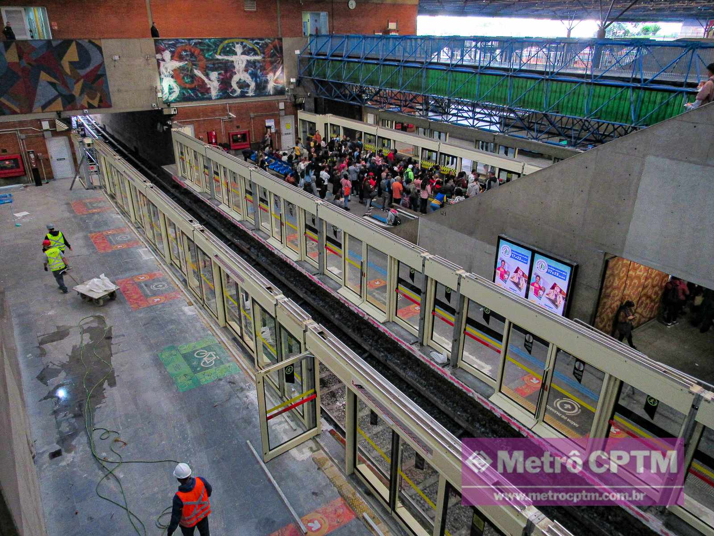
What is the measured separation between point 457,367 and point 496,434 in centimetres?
158

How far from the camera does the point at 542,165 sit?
2333 cm

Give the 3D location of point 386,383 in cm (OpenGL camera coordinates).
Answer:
(35, -139, -600)

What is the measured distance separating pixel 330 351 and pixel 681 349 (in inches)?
343

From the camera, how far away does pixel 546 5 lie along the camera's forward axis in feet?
142

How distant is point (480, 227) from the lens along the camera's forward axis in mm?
12633

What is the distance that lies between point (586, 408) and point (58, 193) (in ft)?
72.2

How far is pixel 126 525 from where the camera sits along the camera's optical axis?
6.26m

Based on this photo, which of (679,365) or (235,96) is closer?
(679,365)

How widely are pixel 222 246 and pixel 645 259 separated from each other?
26.5 ft

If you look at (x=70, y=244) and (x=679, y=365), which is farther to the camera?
(x=70, y=244)

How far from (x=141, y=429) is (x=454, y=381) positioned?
562 cm

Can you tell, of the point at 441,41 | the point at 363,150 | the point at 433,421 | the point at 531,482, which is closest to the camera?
the point at 433,421

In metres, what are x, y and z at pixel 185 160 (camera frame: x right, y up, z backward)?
(-7.76, 4.86, -22.52)

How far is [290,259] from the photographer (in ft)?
49.3

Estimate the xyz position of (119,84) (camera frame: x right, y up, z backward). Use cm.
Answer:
(-1204, 930, -2527)

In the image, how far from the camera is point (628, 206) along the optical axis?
934 cm

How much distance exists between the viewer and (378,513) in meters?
6.43

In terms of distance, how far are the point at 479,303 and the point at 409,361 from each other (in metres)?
2.57

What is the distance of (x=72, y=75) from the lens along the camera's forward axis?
23.8m

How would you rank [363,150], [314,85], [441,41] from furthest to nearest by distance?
[314,85] > [363,150] > [441,41]

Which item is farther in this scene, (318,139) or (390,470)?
(318,139)

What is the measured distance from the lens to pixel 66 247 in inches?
588
